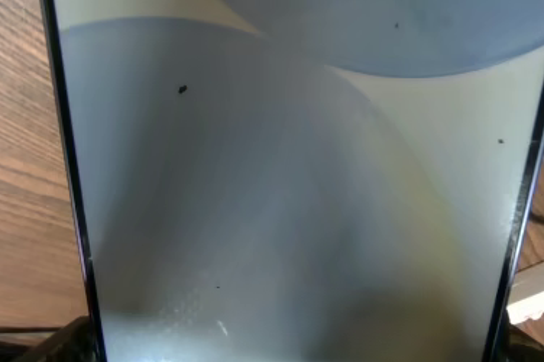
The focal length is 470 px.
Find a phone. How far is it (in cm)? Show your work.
Pixel: (306, 60)
Opposite edges: (68, 175), (536, 175)
Span in pixels = 536 - 68 = 468 px
True span ≈ 7.4 cm
Distance from the camera = focal length · true span / span in pixels = 470 · 7.4 / 468 = 7.4 cm
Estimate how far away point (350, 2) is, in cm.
6.5
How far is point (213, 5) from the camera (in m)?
0.066
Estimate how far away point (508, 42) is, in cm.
6.6
